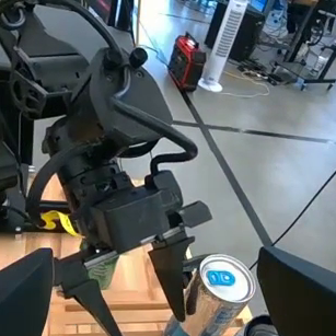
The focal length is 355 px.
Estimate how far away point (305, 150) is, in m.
3.125
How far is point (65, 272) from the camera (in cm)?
29.2
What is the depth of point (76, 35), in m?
1.194
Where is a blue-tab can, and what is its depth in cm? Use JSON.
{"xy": [217, 296], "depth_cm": 30.4}
